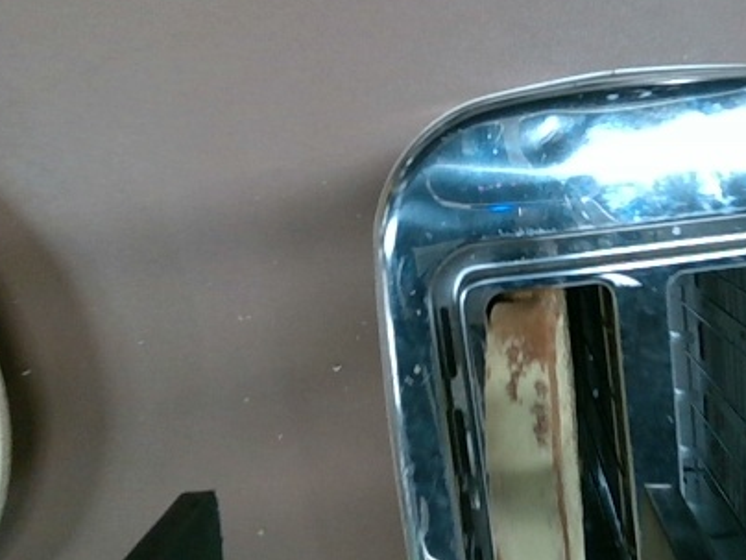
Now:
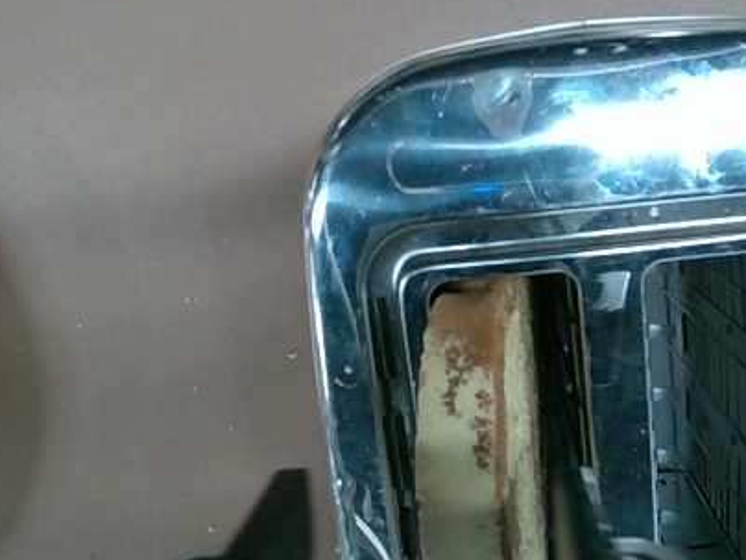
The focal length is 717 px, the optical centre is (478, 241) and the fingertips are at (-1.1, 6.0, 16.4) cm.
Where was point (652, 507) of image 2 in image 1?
[680, 492]
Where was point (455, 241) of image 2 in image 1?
[506, 258]
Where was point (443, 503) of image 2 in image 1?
[508, 474]
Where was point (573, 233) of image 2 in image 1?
[607, 250]
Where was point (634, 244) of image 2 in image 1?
[660, 258]
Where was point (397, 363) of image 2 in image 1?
[457, 363]
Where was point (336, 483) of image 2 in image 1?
[406, 469]
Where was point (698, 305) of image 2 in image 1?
[713, 313]
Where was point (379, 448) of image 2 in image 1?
[443, 436]
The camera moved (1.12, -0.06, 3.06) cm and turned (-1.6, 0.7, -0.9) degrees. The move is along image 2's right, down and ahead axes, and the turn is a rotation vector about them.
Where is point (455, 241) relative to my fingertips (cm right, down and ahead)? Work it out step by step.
Same point in image 1: (506, 258)
Lens distortion: small
Corrected for the turn = (506, 258) rotated by (1.6, -0.7, 0.9) degrees = (497, 238)
Disparity in x = 497 - 455 = 42 px
Pixels from centre = 497 - 478 = 19 px
Depth = (focal length · move right - pixels from centre · move ahead) / disparity = (717 · 1.12 - 19 · 3.06) / 42 = (803.04 - 58.14) / 42 = 744.9 / 42 = 17.7 cm
Right of the camera = (x - centre x) · depth / focal length = (455 - 478) · 17.7 / 717 = -0.6 cm
Down from the camera = (y - centre y) · depth / focal length = (241 - 241) · 17.7 / 717 = 0.0 cm
Offset = (right, down, depth) - fingertips = (-0.6, 0.0, 17.7) - (-1.1, 6.0, 16.4) = (0.5, -6.0, 1.3) cm
Between the fingers? no
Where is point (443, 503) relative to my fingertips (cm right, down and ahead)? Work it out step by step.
Same point in image 1: (508, 474)
Lens distortion: small
Corrected for the turn = (508, 474) rotated by (1.6, -0.7, 0.9) degrees = (496, 452)
Disparity in x = 496 - 443 = 53 px
Pixels from centre = 496 - 478 = 18 px
Depth = (focal length · move right - pixels from centre · move ahead) / disparity = (717 · 1.12 - 18 · 3.06) / 53 = (803.04 - 55.08) / 53 = 747.96 / 53 = 14.1 cm
Right of the camera = (x - centre x) · depth / focal length = (443 - 478) · 14.1 / 717 = -0.7 cm
Down from the camera = (y - centre y) · depth / focal length = (503 - 241) · 14.1 / 717 = 5.2 cm
Offset = (right, down, depth) - fingertips = (-0.7, 5.2, 14.1) - (-1.1, 6.0, 16.4) = (0.4, -0.8, -2.3) cm
Between the fingers? maybe
